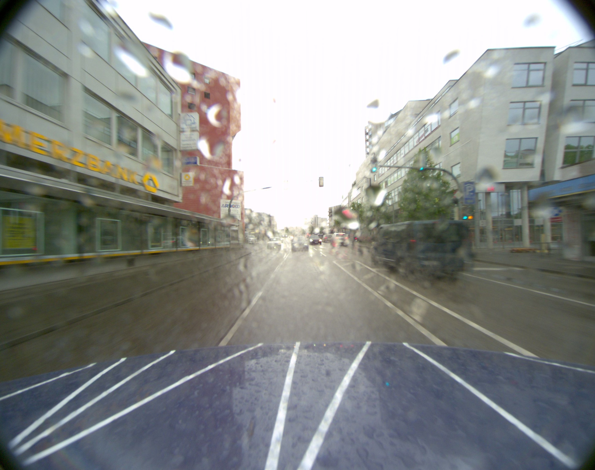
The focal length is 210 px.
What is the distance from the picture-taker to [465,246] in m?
5.41

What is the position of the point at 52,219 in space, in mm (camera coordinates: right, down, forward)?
(-7950, -584, 6744)

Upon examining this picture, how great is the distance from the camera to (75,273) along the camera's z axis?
712 cm

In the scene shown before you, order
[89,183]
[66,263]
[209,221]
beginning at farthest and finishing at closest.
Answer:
[209,221] > [89,183] > [66,263]

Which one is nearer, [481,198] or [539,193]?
[539,193]

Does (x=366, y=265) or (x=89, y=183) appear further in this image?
(x=366, y=265)

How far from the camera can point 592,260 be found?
861 cm

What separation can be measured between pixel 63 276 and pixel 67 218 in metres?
1.89

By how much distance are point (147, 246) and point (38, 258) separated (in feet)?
17.8

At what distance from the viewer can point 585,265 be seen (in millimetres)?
8491

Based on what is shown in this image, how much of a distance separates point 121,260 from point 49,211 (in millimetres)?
2611

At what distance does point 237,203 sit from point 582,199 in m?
31.8

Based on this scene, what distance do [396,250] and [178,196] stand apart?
1205 cm

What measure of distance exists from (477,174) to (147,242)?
99.2ft

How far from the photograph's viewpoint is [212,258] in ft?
49.4

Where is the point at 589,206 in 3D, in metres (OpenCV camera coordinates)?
(12.78, -1.35, 9.19)

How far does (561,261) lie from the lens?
9875mm

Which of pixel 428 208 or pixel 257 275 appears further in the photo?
pixel 428 208

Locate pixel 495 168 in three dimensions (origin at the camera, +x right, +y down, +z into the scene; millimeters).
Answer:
(20816, -7235, 22106)

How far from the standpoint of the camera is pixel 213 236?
19062mm

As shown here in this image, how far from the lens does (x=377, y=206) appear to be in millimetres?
43218

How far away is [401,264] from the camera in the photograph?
714 centimetres

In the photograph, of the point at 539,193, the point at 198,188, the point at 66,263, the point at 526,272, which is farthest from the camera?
the point at 198,188
